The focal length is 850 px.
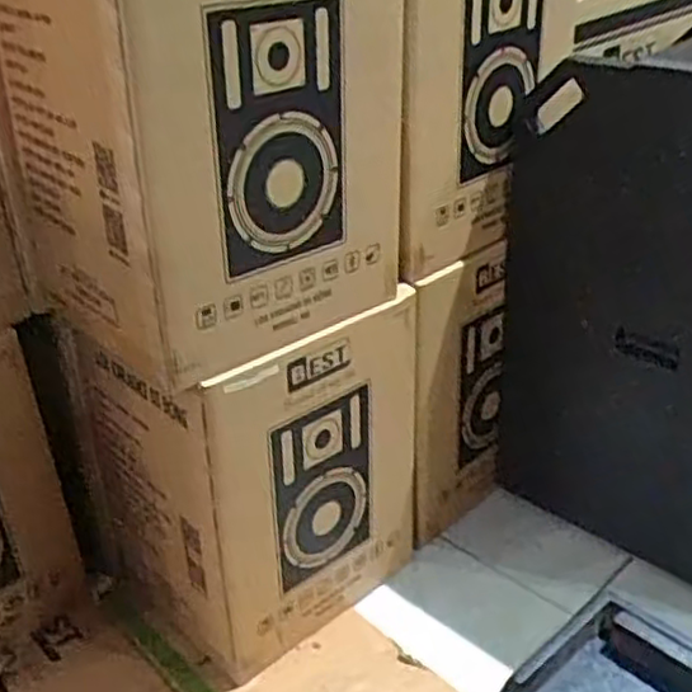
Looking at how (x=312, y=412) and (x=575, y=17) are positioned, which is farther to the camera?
(x=575, y=17)

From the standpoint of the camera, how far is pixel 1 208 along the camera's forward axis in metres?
1.13

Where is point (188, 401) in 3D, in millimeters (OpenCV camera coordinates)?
(-192, 68, 1036)

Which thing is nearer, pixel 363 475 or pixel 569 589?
pixel 363 475

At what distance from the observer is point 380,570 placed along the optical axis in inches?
57.70

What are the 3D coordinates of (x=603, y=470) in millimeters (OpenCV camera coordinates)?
(491, 238, 1624)

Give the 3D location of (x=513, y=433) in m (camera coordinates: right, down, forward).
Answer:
(0.312, 0.164, 1.589)

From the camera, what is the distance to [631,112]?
1.34 metres

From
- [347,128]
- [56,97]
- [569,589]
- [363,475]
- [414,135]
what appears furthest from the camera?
[569,589]

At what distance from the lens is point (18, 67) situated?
0.99 meters

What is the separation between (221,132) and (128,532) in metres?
0.72

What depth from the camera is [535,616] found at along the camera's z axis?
4.727 ft

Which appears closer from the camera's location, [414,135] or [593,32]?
[414,135]

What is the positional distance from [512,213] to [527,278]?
130mm

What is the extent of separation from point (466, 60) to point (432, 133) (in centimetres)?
11.7

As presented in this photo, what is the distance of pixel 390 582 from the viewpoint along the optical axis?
4.881ft

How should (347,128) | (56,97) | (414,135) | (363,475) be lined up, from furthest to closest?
(363,475)
(414,135)
(347,128)
(56,97)

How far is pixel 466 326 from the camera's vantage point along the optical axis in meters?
1.42

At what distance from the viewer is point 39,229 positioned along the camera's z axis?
111.3cm

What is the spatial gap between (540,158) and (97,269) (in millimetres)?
721

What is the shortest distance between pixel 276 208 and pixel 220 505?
39.2 cm

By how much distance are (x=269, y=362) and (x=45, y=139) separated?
381 millimetres

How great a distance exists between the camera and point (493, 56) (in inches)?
49.47
